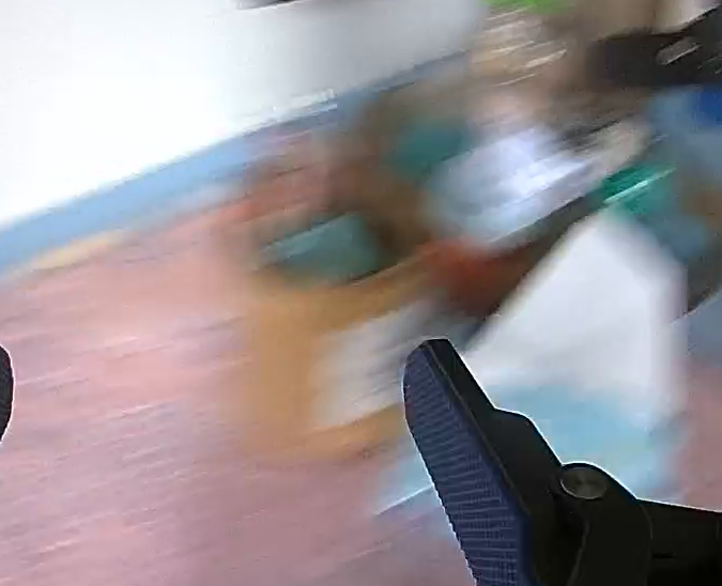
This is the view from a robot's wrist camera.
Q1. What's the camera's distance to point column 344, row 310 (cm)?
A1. 25.7 cm, roughly.

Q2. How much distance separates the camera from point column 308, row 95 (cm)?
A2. The camera is 57.9 cm from point column 308, row 95.

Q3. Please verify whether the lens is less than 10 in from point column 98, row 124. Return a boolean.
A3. false

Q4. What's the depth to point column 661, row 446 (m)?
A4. Somewhere near 0.278 m.

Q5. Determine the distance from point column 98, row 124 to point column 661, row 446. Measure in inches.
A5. Around 17.0 in.

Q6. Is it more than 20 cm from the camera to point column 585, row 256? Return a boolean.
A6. true

